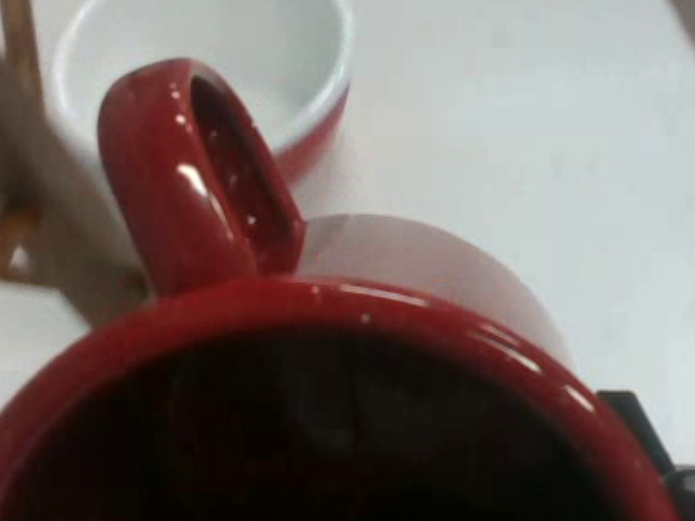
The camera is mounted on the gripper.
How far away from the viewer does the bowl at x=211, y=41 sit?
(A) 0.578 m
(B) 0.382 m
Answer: (A) 0.578 m
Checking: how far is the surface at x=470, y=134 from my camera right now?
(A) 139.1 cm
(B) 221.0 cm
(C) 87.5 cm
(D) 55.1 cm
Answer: (D) 55.1 cm
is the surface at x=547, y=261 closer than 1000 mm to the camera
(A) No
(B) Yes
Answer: (B) Yes
